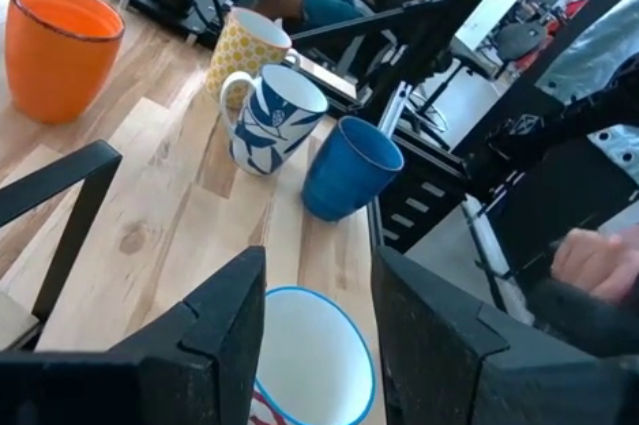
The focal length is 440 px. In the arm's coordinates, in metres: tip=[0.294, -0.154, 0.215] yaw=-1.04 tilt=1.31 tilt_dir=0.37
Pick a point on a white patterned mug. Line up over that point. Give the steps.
White patterned mug: pixel (284, 111)
Spot straight below the gripper: below the picture
Gap right in the picture ~ 0.054 m
Gap up in the picture ~ 0.335 m
Picture right, in the arm's axes = (cos(yaw), sin(yaw)) = (cos(-1.04), sin(-1.04)) = (0.506, -0.862)
Picture up, in the arm's axes = (-sin(yaw), cos(yaw)) = (0.862, 0.506)
Move = gap right * picture right + gap up * picture up = 0.054 * (0.506, -0.862) + 0.335 * (0.862, 0.506) = (0.316, 0.123) m
Target = tip + move = (0.294, -0.154) + (0.316, 0.123) = (0.610, -0.031) m
Distance to move = sqrt(0.316**2 + 0.123**2) = 0.339 m
Lined up to begin with (within 0.02 m)? 0.339 >= 0.02, so no
